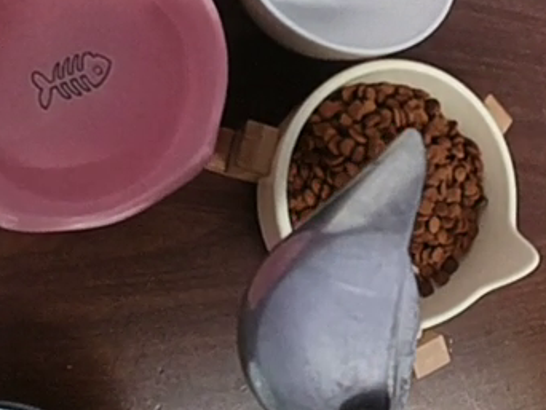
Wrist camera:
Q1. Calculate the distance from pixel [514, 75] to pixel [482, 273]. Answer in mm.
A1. 156 mm

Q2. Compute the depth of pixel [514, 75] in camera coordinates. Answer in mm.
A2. 327 mm

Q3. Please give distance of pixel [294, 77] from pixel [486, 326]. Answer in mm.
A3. 189 mm

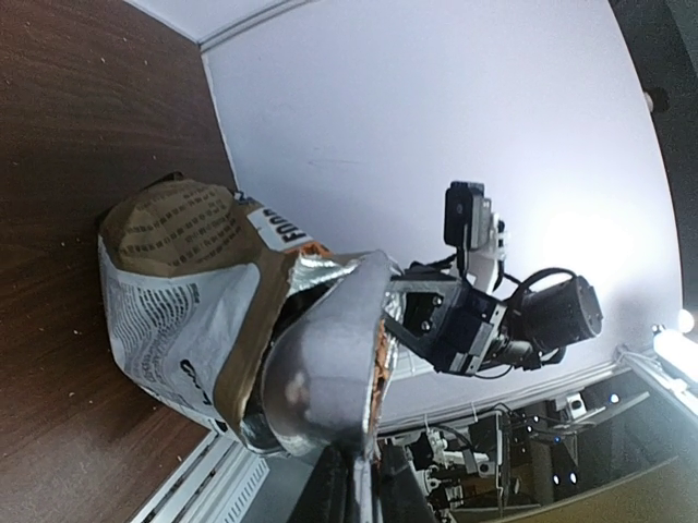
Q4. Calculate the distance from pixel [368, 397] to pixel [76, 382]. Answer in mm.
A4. 327 mm

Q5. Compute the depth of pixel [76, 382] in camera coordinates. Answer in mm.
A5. 265 mm

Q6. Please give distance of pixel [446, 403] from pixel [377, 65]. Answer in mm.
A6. 762 mm

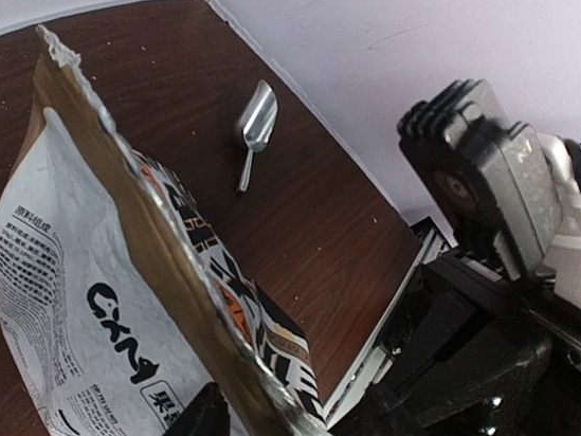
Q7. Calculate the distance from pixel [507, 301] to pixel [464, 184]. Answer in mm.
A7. 59 mm

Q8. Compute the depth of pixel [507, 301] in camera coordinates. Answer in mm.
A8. 111 mm

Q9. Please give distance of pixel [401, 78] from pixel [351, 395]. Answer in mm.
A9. 519 mm

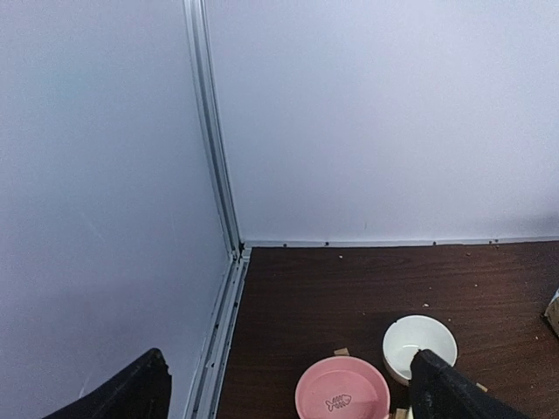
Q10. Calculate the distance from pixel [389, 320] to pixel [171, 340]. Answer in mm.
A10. 369 mm

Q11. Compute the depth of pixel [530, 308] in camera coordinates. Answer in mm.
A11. 453 mm

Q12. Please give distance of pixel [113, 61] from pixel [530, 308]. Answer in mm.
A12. 807 mm

